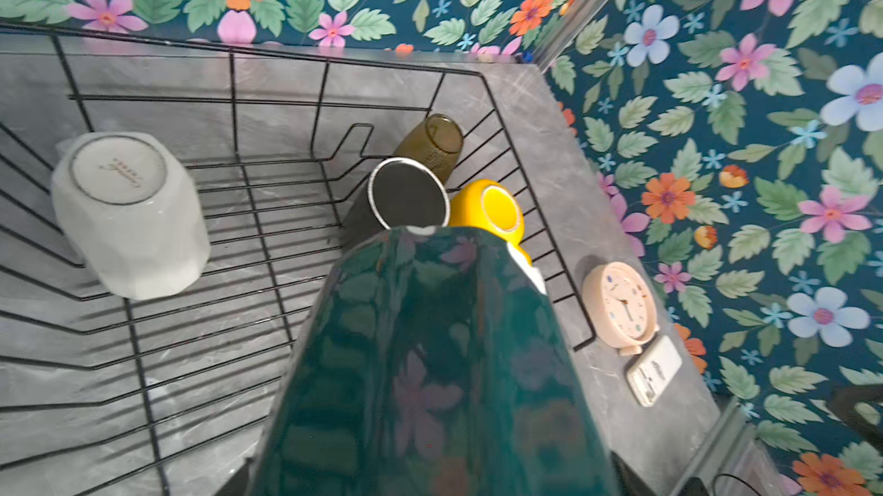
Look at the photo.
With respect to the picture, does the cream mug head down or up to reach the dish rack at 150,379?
down
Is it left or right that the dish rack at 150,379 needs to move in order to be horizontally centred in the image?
right
